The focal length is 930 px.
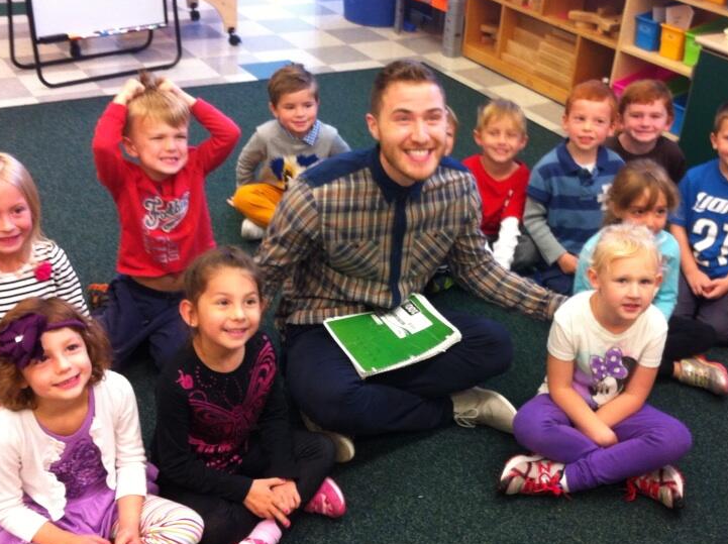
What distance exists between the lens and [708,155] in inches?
141

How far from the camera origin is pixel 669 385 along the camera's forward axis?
2.57 meters

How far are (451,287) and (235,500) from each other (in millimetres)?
1276

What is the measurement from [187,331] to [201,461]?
509 mm

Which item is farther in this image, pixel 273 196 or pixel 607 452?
pixel 273 196

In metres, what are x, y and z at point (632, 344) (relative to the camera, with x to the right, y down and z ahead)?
(0.61, 0.17, 2.11)

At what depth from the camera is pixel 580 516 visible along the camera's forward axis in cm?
208

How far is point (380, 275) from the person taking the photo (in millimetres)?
2237

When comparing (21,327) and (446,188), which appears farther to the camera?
(446,188)

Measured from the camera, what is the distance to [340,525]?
6.64ft

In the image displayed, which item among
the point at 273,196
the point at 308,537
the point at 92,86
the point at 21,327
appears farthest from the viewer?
the point at 92,86

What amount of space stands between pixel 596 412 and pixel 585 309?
0.82 feet

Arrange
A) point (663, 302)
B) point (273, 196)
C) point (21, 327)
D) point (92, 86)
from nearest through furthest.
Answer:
point (21, 327) < point (663, 302) < point (273, 196) < point (92, 86)

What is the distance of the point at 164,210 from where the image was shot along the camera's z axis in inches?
96.8

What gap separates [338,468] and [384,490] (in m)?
0.12

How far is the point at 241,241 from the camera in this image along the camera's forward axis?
3193 mm

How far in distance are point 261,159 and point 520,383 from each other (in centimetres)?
123

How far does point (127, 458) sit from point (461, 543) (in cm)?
72

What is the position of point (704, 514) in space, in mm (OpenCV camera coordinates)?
(780, 556, 2114)

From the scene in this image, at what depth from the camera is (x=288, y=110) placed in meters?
2.97

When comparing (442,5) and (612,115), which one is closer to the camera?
(612,115)

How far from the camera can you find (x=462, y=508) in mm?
2087

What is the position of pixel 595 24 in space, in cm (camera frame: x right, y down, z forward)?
(113, -121, 449)
